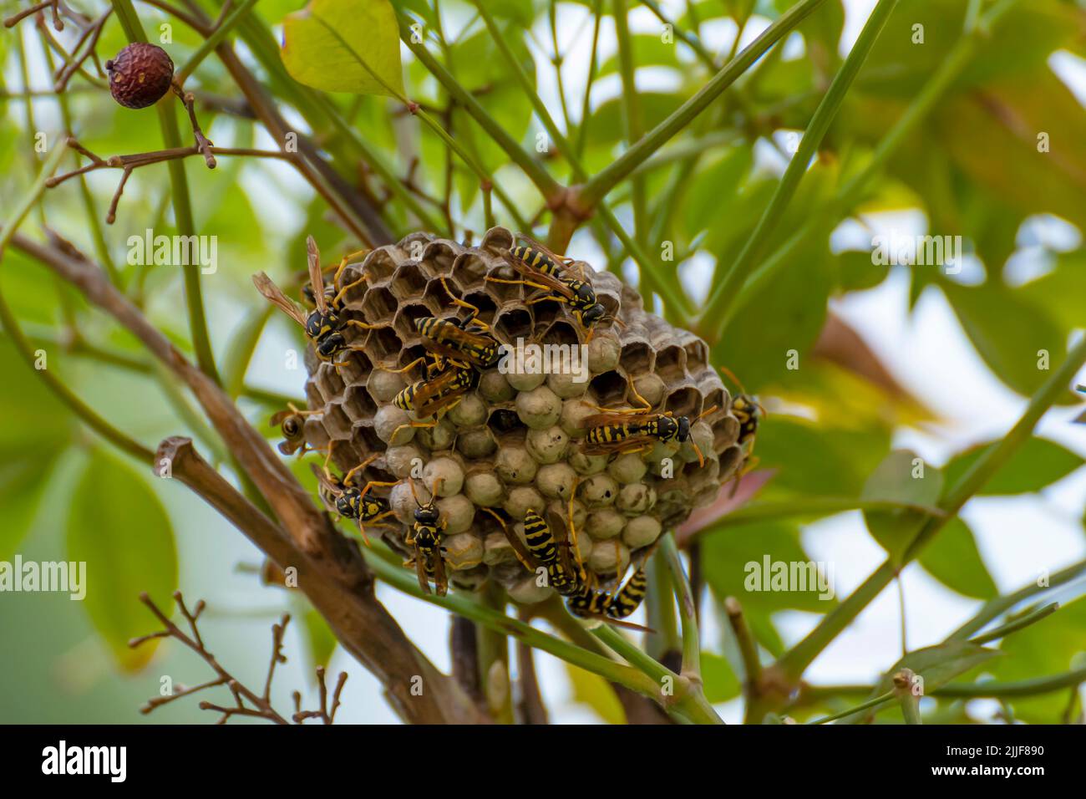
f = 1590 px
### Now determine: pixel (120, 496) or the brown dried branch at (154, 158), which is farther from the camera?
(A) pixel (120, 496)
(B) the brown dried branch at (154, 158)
A

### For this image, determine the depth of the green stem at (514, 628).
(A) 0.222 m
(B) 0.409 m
A

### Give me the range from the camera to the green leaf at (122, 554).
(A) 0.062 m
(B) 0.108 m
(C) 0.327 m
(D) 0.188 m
C

